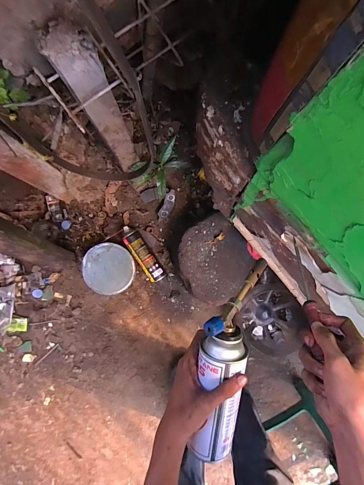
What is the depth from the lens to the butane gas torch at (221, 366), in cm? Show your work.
Edges: (259, 260), (219, 462)
True size parallel to the image plane ≈ 27.9 cm
Size in pixels = √((259 − 219)² + (462 − 260)²) = 206 px
Focal length ≈ 290 px
Depth = focal length × true size / size in pixels = 290 × 27.9 / 206 = 39.3 cm
